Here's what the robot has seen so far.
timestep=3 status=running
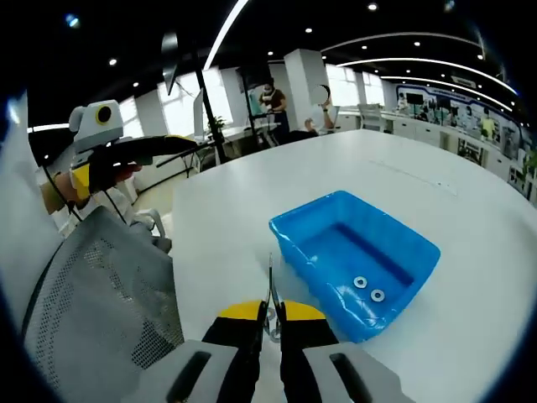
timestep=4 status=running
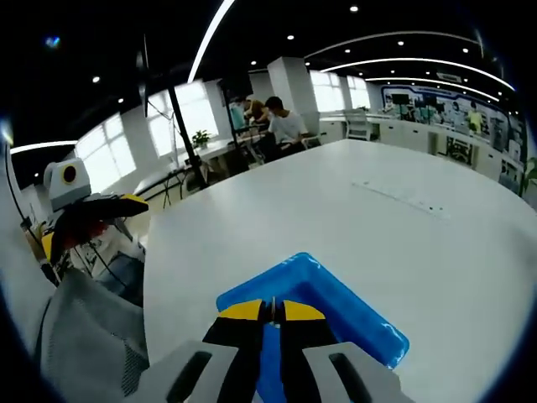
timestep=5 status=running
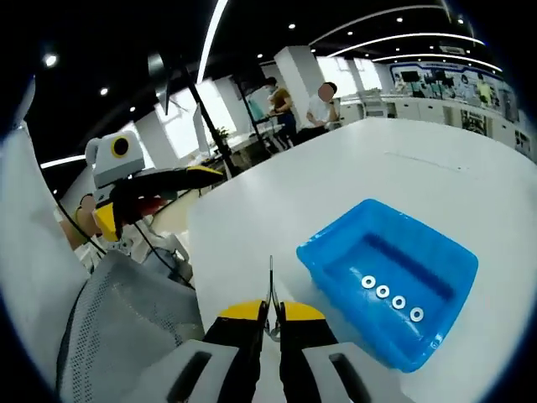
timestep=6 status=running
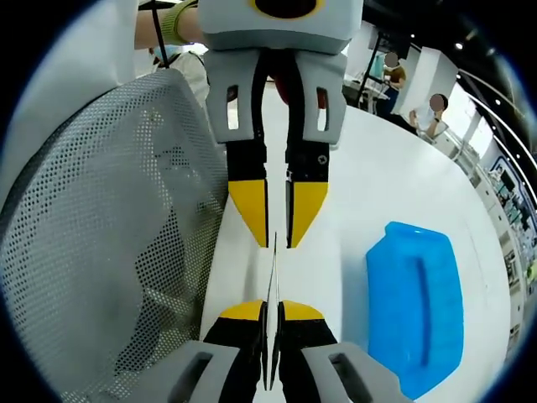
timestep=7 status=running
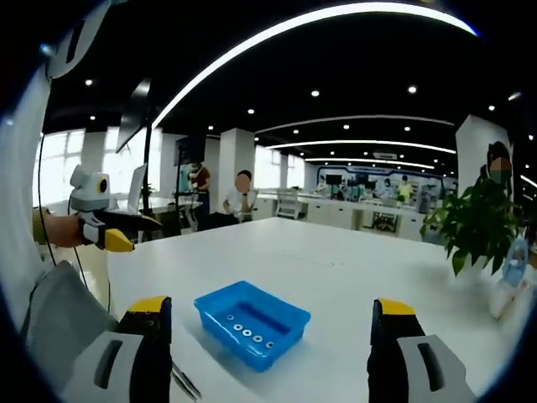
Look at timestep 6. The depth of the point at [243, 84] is 0.07 m.
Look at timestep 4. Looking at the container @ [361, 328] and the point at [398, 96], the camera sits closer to the container @ [361, 328].
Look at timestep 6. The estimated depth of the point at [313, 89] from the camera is 0.08 m.
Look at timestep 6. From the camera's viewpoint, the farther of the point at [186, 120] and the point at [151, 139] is the point at [186, 120].
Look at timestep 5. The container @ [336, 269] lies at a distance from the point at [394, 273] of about 0.07 m.
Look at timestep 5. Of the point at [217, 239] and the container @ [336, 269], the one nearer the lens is the container @ [336, 269].
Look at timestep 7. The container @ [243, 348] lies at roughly 0.18 m from the camera.
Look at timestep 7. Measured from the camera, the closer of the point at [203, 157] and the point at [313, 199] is the point at [203, 157].
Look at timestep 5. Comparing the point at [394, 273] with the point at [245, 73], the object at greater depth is the point at [245, 73].
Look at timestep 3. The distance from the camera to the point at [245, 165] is 0.62 m.
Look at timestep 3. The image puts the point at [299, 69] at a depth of 2.89 m.
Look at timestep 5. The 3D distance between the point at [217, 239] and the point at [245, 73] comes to 1.85 m.
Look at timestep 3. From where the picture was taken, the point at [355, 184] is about 0.36 m away.
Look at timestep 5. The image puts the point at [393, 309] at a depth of 0.13 m.
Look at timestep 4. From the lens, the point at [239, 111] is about 1.65 m away.
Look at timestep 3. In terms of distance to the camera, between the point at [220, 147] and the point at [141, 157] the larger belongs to the point at [220, 147].
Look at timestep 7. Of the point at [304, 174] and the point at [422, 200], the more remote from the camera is the point at [304, 174].
